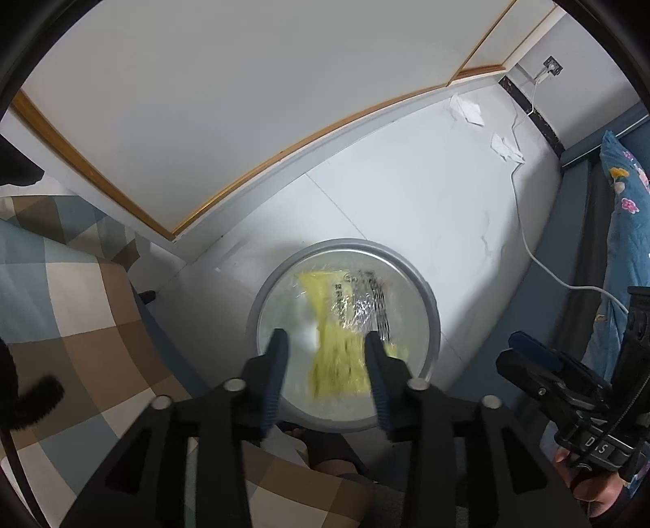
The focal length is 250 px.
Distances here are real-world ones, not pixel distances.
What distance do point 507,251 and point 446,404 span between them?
2.251 ft

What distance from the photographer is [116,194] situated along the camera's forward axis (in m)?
0.18

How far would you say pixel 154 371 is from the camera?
0.587 feet

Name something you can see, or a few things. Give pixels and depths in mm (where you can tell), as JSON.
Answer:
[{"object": "smooth grey plastic bin", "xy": [426, 292], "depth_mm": 255}, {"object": "glossy white tiled floor", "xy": [426, 211], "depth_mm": 532}, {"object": "crinkly yellow plastic wrapper", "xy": [337, 357]}]

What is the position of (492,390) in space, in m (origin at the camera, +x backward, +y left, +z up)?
(-0.346, -0.308, -0.206)

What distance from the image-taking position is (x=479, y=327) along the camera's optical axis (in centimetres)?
50.6

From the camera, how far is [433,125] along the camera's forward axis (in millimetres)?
584

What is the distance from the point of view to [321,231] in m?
0.49

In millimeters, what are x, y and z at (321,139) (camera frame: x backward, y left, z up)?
(-397, 3, 244)

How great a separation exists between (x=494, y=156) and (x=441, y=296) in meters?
0.54

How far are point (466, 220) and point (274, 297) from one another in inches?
20.83

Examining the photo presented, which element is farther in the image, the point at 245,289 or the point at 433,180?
the point at 433,180

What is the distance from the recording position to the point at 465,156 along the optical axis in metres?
0.58

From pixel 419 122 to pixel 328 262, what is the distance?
58.6cm

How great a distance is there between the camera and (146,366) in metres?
0.17

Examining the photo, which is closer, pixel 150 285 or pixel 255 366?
pixel 255 366

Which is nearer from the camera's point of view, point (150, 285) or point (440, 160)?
point (150, 285)

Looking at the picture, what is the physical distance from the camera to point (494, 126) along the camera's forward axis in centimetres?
64.5
